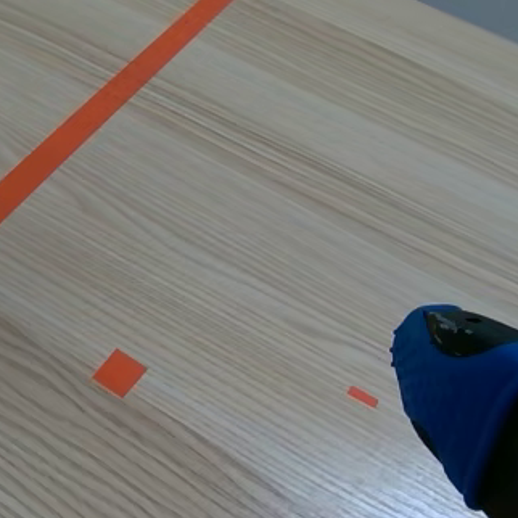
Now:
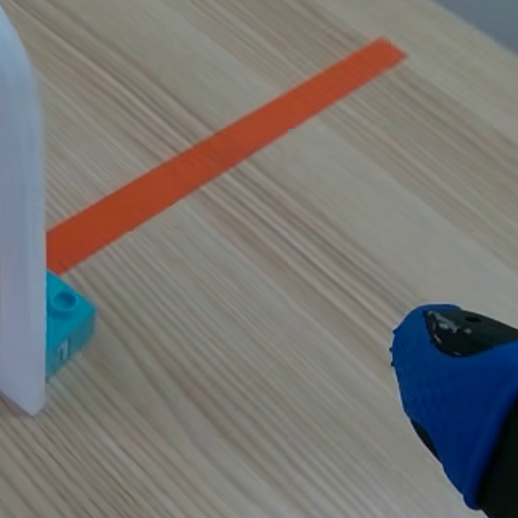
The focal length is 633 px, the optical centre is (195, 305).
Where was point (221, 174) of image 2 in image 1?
[139, 89]
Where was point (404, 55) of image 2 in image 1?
out of view
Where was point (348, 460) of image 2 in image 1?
[258, 236]
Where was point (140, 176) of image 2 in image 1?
[87, 101]
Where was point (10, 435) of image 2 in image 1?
[54, 263]
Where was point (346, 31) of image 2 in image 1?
out of view
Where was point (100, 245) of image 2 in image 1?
[74, 148]
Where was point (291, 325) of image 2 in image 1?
[208, 170]
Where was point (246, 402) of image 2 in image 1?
[190, 218]
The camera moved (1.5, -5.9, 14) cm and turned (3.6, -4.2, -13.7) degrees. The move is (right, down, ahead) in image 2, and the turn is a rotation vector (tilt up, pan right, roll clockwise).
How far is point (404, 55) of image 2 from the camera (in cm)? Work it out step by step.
Same point in image 1: out of view, so can't triangulate
Depth ~ 34.9 cm
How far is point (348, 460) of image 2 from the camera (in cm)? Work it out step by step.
Same point in image 1: (258, 236)
Lens distortion: small
With the camera's turn undone = (258, 236) rotated by (-3.6, 4.2, 13.7) degrees = (314, 298)
Shift in y = 298 - 460 = -162 px
Pixels from centre = 298 - 305 = -7 px
Depth = (focal length * move down - pixels from centre * move ahead) / shift = (633 * (-5.9) - (-7) * 14) / (-162) = (-3734.7 - (-98)) / (-162) = -3636.7 / (-162) = 22.4 cm
